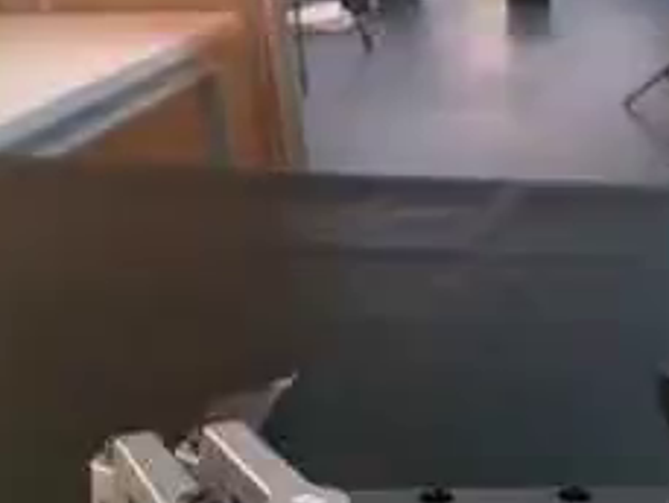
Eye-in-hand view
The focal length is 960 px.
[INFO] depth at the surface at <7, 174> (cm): 75.5
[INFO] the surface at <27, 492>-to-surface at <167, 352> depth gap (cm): 8.7
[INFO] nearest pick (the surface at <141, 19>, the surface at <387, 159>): surface at <141, 19>
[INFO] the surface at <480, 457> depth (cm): 37.7
